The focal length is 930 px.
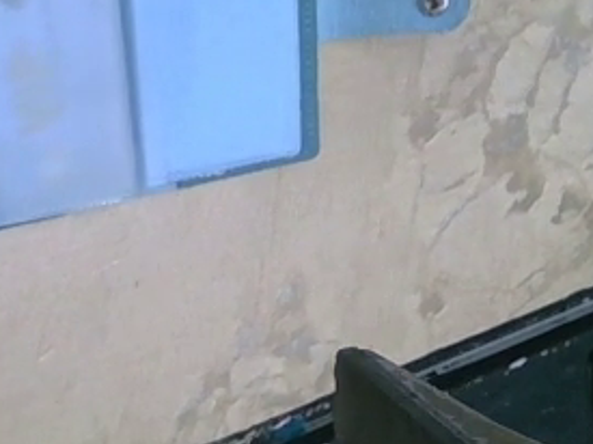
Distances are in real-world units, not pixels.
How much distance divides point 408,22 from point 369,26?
14mm

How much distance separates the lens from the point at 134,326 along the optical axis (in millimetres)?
343

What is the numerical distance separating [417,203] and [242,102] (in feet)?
0.339

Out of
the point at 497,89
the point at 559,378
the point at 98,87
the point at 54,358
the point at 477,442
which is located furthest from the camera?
the point at 559,378

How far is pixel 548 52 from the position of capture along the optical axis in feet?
1.363

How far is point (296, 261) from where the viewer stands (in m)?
0.375

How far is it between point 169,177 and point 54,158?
4.6 centimetres

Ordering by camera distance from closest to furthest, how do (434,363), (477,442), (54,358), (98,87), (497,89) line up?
(477,442) < (98,87) < (54,358) < (497,89) < (434,363)

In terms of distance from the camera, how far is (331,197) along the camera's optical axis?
0.375 m

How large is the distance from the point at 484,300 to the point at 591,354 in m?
0.077

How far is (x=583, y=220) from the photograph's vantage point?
0.460 metres

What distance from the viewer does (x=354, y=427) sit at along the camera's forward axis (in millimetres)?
140

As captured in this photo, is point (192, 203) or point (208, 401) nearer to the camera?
point (192, 203)

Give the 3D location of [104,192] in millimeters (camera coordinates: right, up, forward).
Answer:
(-66, 10, 312)

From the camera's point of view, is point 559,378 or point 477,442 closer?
point 477,442

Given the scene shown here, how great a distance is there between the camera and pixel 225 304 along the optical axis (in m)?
0.363

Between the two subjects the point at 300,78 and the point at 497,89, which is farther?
the point at 497,89

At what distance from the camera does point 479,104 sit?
1.323 feet

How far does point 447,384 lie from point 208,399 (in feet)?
0.401

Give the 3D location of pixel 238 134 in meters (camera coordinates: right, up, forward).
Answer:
(-0.022, 0.031, 0.336)

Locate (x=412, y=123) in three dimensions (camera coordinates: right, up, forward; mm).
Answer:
(44, 39, 387)

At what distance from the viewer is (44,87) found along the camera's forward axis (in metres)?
0.284

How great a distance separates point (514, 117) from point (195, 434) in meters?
0.189
